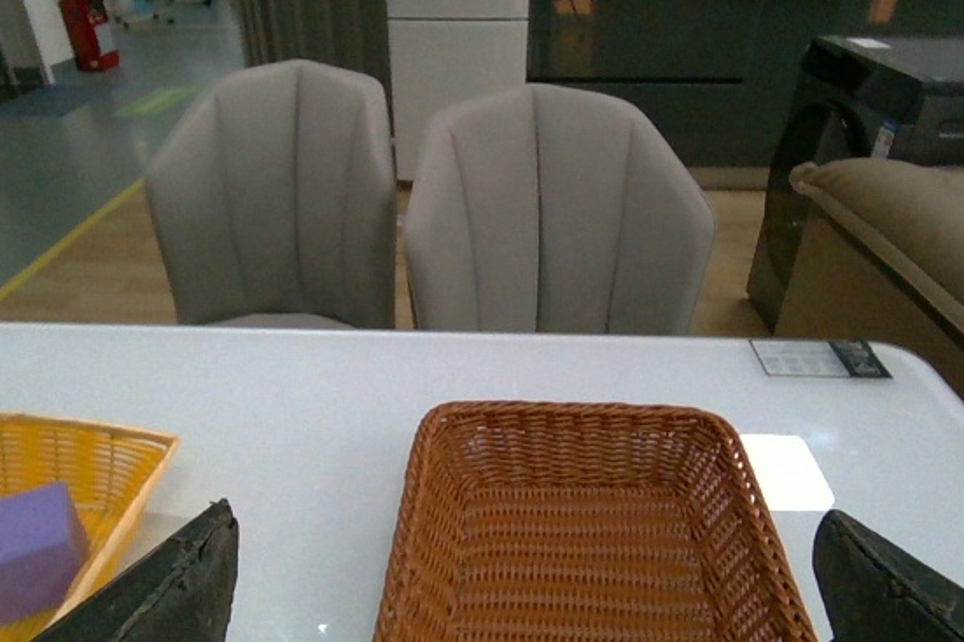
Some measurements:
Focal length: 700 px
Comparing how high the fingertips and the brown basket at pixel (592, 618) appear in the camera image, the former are higher.
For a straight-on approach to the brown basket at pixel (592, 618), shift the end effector 3.0 inches right and 12.5 inches down.
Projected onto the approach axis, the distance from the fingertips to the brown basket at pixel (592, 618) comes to 10.1 inches.
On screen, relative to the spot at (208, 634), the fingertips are higher.
